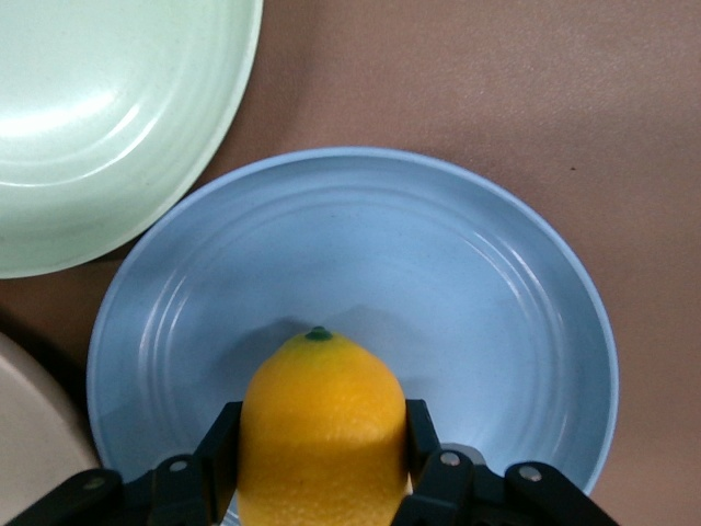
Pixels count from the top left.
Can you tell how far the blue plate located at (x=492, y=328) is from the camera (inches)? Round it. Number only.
7
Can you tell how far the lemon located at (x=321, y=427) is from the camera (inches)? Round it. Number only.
5
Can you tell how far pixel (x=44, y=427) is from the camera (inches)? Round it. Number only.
6
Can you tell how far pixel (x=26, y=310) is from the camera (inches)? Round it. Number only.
7
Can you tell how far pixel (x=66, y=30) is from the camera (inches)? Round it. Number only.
6
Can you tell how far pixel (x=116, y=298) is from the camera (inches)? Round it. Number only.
6
